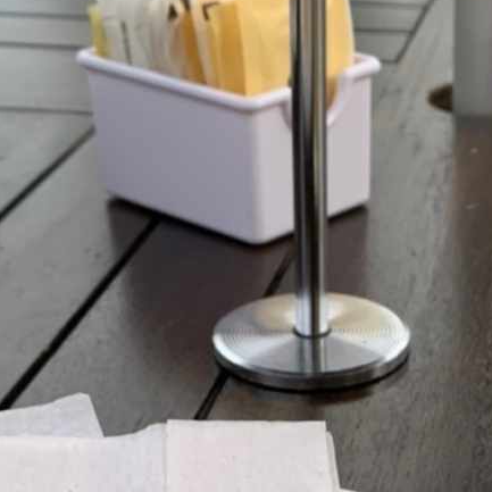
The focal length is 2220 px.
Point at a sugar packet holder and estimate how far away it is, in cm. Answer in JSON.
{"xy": [223, 147], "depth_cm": 82.3}
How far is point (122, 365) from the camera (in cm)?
75.1
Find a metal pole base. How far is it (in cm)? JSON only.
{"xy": [306, 356], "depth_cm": 74.5}
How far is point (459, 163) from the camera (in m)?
0.927
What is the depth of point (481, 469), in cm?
69.4
